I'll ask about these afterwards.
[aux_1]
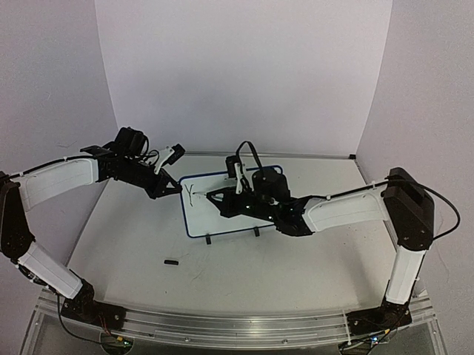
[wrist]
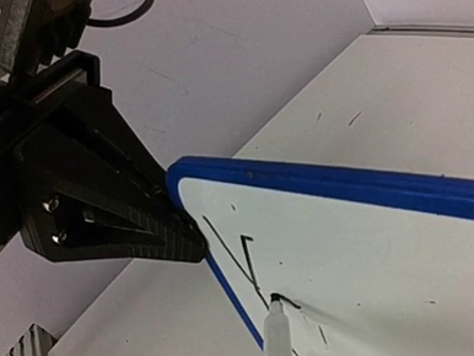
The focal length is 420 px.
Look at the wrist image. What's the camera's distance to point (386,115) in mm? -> 471mm
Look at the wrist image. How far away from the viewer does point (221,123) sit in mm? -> 624mm
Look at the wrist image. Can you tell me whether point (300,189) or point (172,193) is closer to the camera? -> point (300,189)
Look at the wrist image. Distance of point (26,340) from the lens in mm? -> 556mm
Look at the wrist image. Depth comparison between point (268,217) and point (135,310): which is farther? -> point (135,310)
